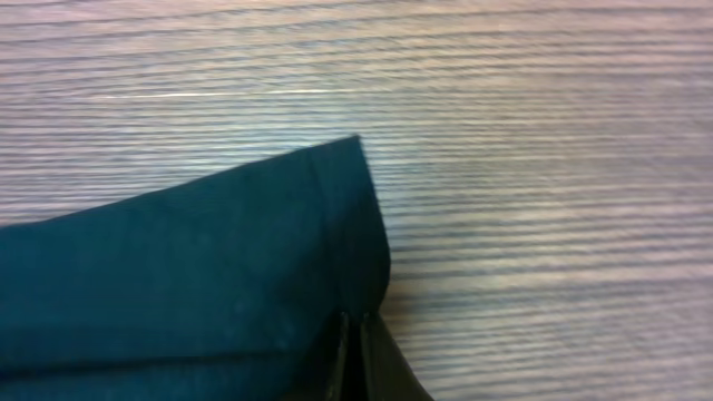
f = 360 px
Q: Depth ordering question: pixel 280,46 in front of pixel 448,357 relative to the camera? Yes or no?
A: No
Q: Could you estimate how far pixel 421,244 is from the camera? Use cm. Roughly is fine. Number only.
A: 14
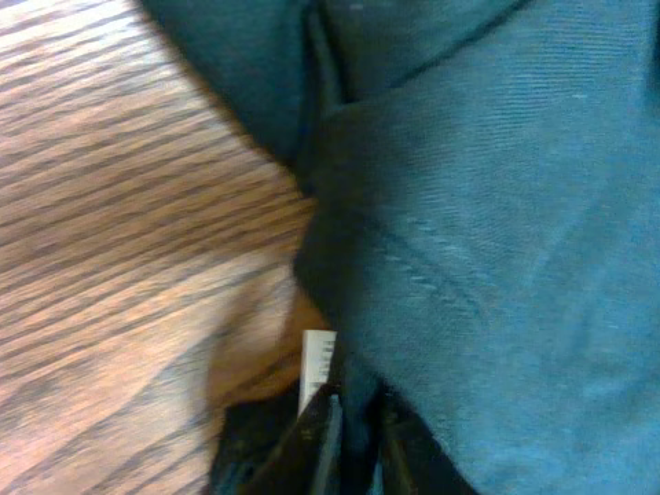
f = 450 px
Q: Could you estimate how far pixel 84,128 is from the camera? Use cm. Roughly is fine. Number only.
A: 11
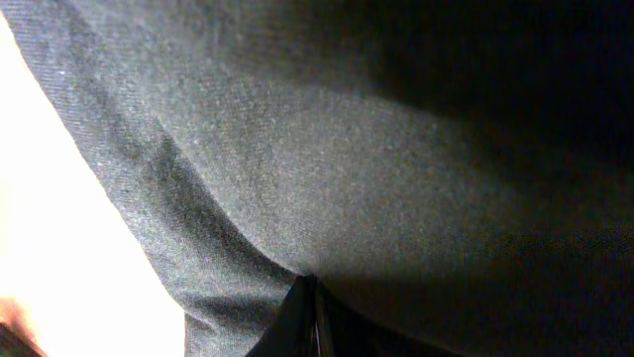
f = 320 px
Q: Could you estimate how far pixel 158,115 is from the camera? Use cm. Roughly is fine. Number only.
A: 11
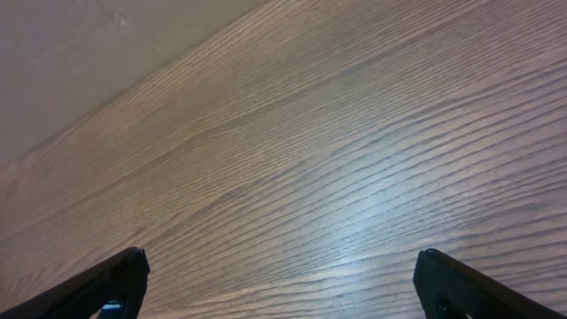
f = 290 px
Q: Could you estimate how far pixel 457,44 is from the camera? Use cm. Roughly is fine. Number only.
A: 30
